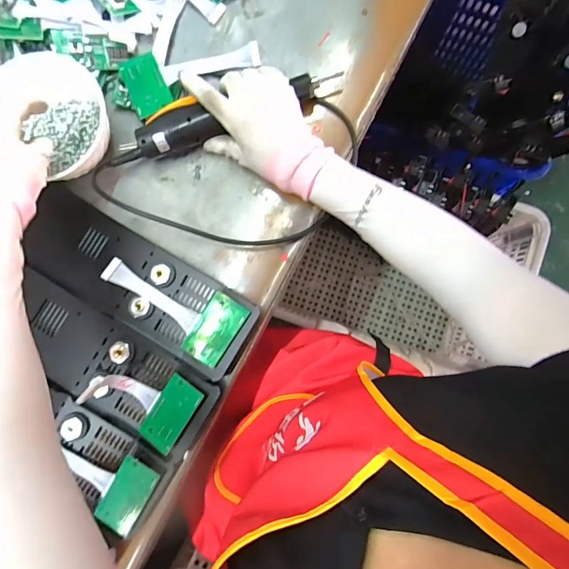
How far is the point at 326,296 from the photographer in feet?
2.119

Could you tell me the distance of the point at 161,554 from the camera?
0.665 metres

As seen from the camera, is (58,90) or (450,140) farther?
(450,140)

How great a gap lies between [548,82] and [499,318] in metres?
0.888

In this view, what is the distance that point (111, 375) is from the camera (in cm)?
41.5

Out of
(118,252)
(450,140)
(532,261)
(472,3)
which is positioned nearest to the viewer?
(118,252)

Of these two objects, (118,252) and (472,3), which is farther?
(472,3)

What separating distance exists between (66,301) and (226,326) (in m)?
0.196

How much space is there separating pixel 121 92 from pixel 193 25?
126 mm

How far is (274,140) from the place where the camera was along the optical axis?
39.4 centimetres

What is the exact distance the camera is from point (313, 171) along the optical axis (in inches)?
15.62

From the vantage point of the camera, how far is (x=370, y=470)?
0.853ft

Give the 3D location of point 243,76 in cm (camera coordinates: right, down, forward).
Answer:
(-4.5, -22.8, 40.3)

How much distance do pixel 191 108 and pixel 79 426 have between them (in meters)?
0.382

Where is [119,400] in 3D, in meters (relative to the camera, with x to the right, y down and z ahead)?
(-0.189, 0.133, 0.434)

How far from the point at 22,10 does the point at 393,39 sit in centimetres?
43.0

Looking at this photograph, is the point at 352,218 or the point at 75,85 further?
the point at 75,85

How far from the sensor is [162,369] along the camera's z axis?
0.440m

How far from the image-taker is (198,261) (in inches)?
17.79

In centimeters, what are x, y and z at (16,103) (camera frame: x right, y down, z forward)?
(-24.7, -16.7, 34.5)

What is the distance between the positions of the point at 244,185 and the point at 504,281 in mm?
301

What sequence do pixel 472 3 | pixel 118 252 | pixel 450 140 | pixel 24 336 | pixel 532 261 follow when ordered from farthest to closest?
pixel 472 3
pixel 532 261
pixel 450 140
pixel 118 252
pixel 24 336

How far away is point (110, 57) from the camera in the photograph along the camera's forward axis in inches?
17.91
